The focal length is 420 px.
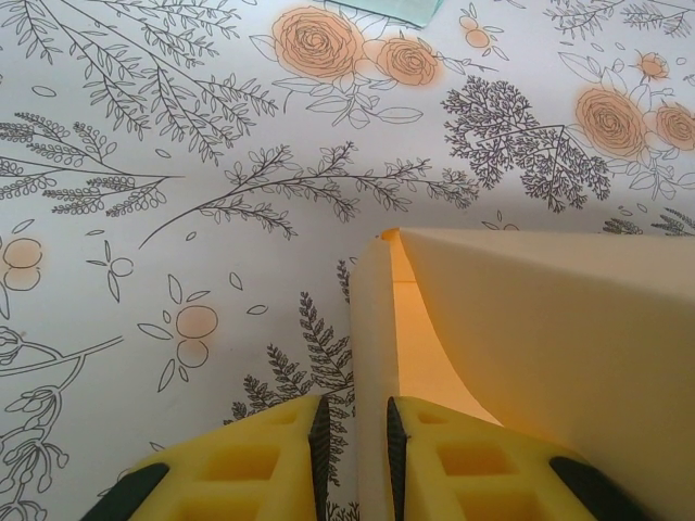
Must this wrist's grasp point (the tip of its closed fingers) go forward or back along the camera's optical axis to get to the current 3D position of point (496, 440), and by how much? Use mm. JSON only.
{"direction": "back", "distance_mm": 25}

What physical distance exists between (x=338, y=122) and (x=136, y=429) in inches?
5.15

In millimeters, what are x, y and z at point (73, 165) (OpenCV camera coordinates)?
(-96, -33, 144)

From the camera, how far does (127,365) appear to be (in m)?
0.129

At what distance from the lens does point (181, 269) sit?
0.141 m

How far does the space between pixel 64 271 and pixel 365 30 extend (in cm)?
15.7

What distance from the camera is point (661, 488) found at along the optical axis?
5.2 centimetres

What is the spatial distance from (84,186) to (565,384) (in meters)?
0.153

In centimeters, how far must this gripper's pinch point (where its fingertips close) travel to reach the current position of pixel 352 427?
4.7

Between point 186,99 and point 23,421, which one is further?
point 186,99

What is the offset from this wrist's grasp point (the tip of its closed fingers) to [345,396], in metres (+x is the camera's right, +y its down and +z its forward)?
(-0.004, 0.010, 0.045)

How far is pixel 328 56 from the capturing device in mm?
183

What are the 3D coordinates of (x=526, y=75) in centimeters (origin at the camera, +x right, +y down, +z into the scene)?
(8.5, -9.1, 20.5)

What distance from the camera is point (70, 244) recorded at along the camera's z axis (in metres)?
0.136

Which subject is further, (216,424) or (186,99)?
(186,99)

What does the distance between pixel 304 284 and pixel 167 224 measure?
51mm

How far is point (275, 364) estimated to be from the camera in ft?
0.452

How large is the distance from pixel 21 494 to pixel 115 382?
0.035 meters

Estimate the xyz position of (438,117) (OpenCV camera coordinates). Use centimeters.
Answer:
(3.8, -6.3, 18.5)

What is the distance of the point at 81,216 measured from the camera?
139mm

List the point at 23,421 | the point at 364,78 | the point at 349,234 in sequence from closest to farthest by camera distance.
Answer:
the point at 23,421
the point at 349,234
the point at 364,78

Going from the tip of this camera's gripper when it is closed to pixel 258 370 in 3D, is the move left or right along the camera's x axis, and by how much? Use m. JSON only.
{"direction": "left", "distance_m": 0.032}

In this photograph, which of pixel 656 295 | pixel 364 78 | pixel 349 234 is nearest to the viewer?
pixel 656 295

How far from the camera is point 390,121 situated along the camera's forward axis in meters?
0.179

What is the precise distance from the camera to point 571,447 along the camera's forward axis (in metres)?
0.066

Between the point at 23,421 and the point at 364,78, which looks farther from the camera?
the point at 364,78

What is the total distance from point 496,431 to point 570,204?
0.145m
